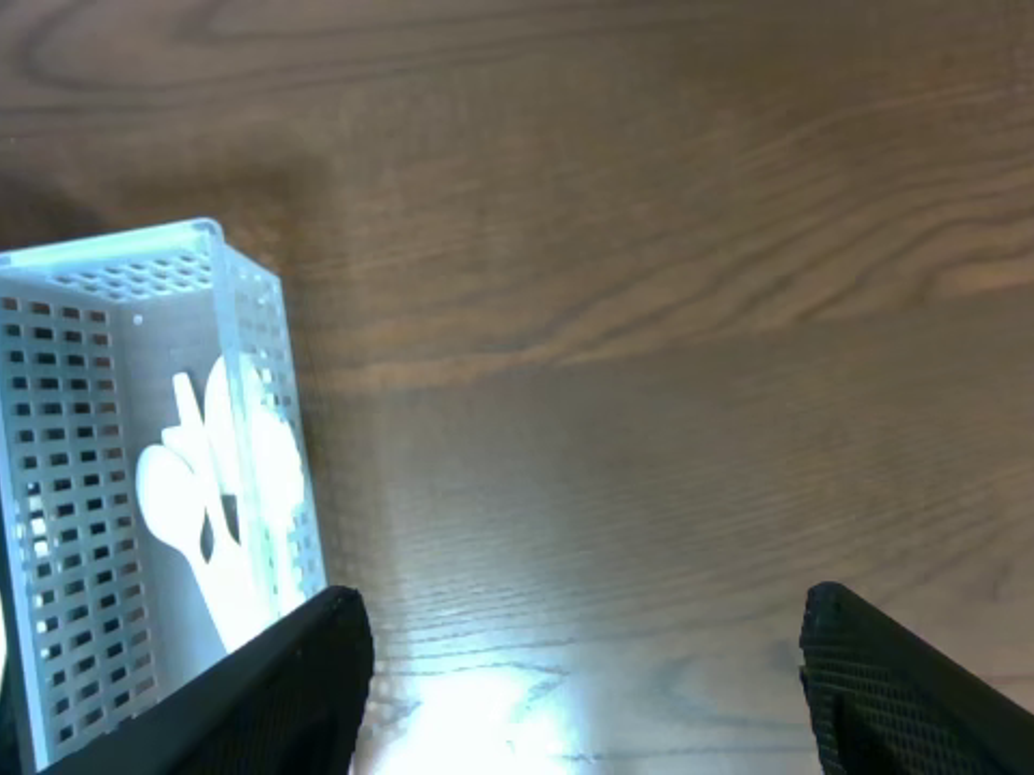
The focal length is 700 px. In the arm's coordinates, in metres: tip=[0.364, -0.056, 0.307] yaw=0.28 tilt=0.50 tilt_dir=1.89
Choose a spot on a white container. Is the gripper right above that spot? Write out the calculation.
White container: at (117, 311)
Spot straight below the gripper: (585, 480)
Error right in the picture ≈ -0.281 m
Error up in the picture ≈ 0.097 m
Picture right, in the arm's axes = (cos(yaw), sin(yaw)) = (cos(0.28), sin(0.28)) = (0.961, 0.276)
Picture up, in the arm's axes = (-sin(yaw), cos(yaw)) = (-0.276, 0.961)
Move = error right · picture right + error up · picture up = -0.281 · (0.961, 0.276) + 0.097 · (-0.276, 0.961) = (-0.297, 0.016) m
New position = tip + move = (0.364, -0.056) + (-0.297, 0.016) = (0.067, -0.040) m
Distance to move = √((-0.297)² + 0.016²) = 0.297 m
Lined up (within 0.02 m)? 0.297 ≥ 0.02, so no
